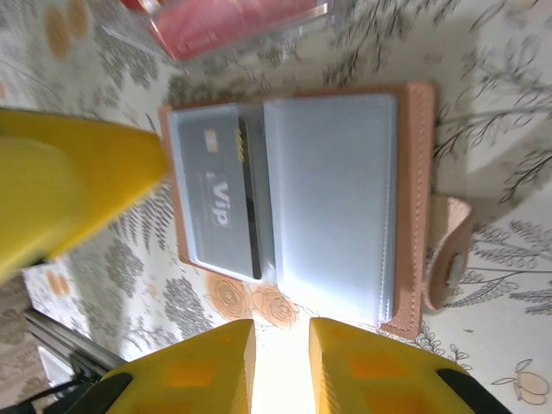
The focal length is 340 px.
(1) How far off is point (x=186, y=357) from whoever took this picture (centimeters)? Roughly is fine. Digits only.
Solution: 7
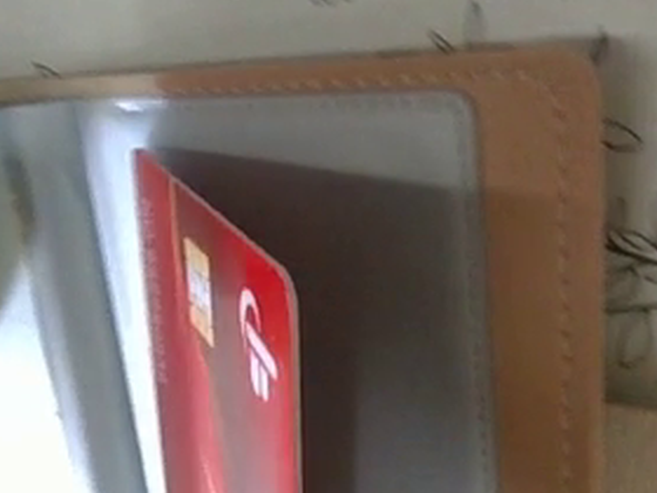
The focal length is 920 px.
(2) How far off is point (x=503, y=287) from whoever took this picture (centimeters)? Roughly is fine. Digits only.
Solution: 11
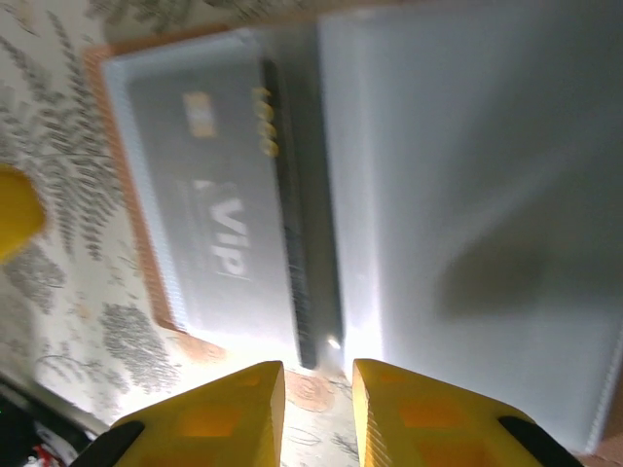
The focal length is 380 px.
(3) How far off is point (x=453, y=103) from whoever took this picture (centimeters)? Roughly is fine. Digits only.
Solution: 8
